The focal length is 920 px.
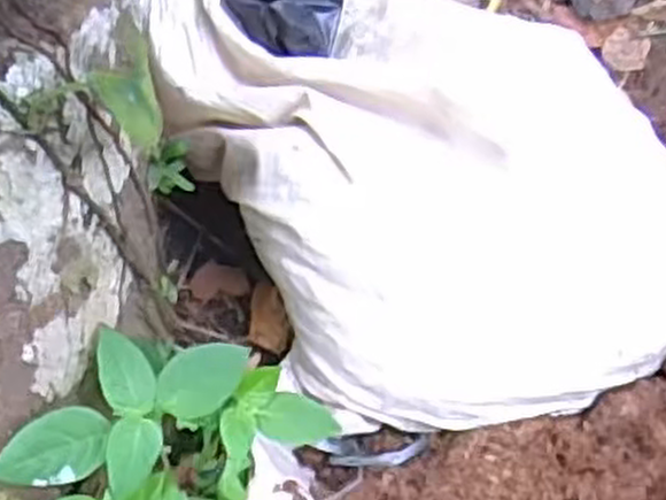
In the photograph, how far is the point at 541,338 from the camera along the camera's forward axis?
2.653ft

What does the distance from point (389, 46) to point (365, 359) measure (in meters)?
0.34

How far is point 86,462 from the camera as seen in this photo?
2.368 ft

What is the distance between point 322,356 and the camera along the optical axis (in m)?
0.87

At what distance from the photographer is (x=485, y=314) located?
0.80m

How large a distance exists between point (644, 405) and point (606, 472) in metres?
0.08

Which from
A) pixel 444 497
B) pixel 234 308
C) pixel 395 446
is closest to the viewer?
pixel 444 497

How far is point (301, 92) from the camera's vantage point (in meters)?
0.82

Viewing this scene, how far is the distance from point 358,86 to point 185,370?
30.5cm

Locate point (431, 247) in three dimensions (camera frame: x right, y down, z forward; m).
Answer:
(0.084, -0.002, 0.797)

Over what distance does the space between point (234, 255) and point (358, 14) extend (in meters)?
0.29

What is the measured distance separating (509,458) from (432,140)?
0.28m

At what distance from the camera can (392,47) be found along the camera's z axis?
95.6 centimetres

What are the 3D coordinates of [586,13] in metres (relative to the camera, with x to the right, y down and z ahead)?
(0.399, -0.374, 1.454)

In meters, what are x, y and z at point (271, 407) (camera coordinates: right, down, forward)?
(-0.051, 0.128, 0.759)

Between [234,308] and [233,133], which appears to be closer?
[233,133]

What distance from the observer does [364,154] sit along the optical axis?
811 millimetres

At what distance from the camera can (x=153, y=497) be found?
2.364 ft

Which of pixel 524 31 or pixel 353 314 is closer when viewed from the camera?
pixel 353 314

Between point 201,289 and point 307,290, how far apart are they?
205 mm

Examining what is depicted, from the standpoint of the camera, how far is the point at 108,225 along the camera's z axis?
0.72m

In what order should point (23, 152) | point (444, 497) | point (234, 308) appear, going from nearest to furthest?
1. point (23, 152)
2. point (444, 497)
3. point (234, 308)

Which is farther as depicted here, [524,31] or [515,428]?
[524,31]
